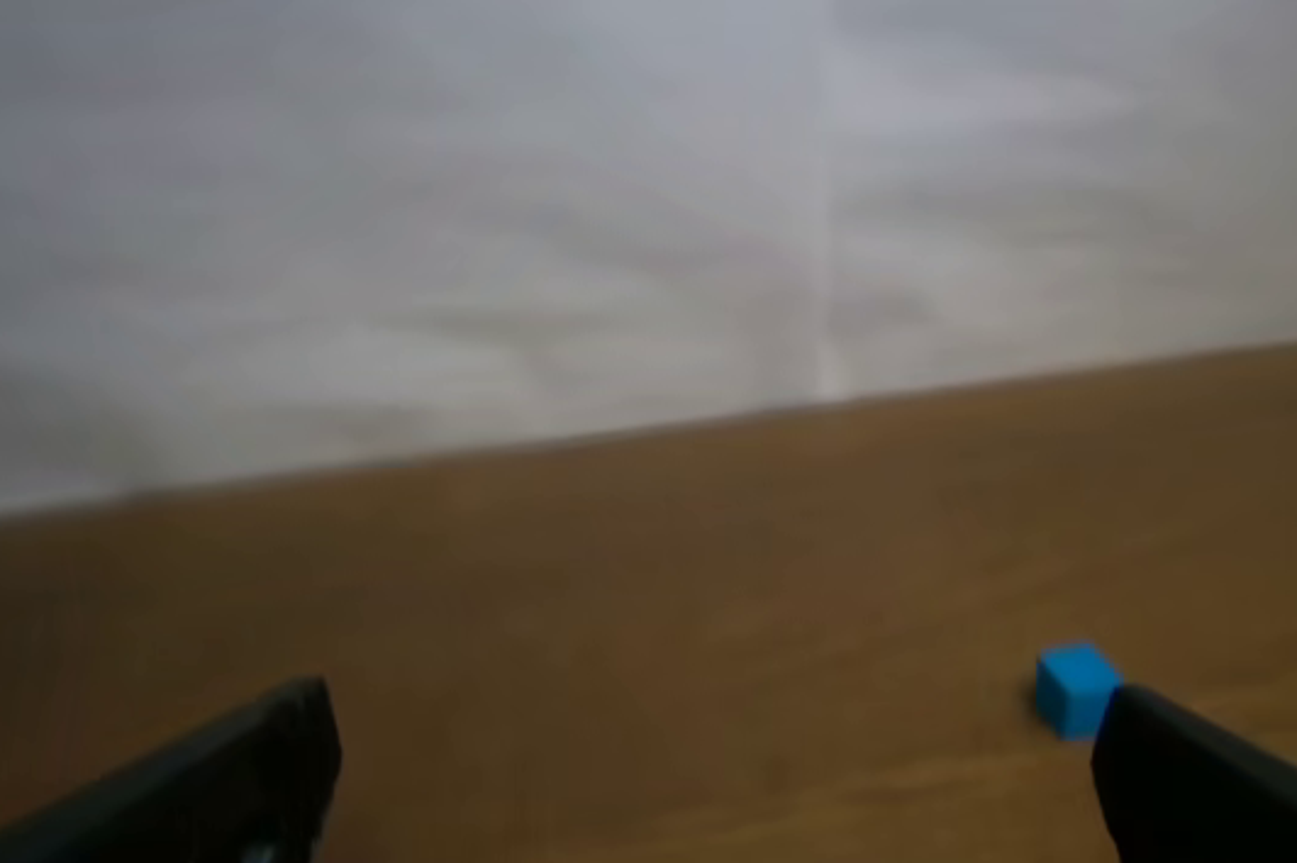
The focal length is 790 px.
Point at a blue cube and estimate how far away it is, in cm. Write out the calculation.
Location: (1078, 681)
Opposite edges: (1080, 644), (1080, 737)
Size in pixels = 737 - 644 = 93 px
True size ~ 4.3 cm
Depth = focal length * true size / size in pixels = 790 * 4.3 / 93 = 36.5 cm
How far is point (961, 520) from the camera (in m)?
0.542
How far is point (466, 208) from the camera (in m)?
0.567
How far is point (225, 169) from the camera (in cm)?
52.1
